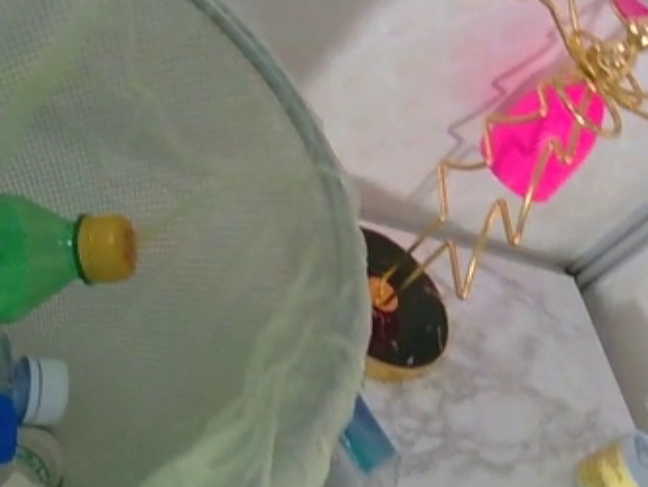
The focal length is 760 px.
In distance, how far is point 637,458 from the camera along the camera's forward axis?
0.662m

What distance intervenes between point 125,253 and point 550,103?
402 millimetres

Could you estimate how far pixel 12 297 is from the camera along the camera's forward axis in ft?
1.115

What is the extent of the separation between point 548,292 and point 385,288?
28.2 centimetres

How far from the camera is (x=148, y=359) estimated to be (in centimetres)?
36.4

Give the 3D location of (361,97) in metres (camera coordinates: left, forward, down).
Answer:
(-0.034, 0.669, -0.125)

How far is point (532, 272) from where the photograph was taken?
2.873ft

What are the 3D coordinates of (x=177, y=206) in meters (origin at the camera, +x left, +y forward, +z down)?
(0.063, 0.342, -0.015)

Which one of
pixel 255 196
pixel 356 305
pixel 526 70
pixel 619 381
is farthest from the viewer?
pixel 619 381

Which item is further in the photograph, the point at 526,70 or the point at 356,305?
the point at 526,70

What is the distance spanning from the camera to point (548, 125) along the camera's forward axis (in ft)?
2.062

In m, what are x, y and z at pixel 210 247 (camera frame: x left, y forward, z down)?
(0.048, 0.331, 0.002)

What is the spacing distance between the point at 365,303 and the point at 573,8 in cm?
47.0

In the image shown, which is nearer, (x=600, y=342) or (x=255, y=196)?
(x=255, y=196)

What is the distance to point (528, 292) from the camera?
0.845 meters

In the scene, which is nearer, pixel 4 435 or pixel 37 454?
pixel 4 435

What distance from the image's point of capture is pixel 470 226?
84.4cm

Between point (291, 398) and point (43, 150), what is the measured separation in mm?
208

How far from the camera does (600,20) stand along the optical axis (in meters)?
0.644

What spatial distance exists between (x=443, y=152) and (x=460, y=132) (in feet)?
0.096

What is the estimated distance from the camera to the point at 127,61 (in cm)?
32.6

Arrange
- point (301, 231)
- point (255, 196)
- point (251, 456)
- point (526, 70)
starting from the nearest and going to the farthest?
point (251, 456)
point (301, 231)
point (255, 196)
point (526, 70)

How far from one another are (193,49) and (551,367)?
0.593 m
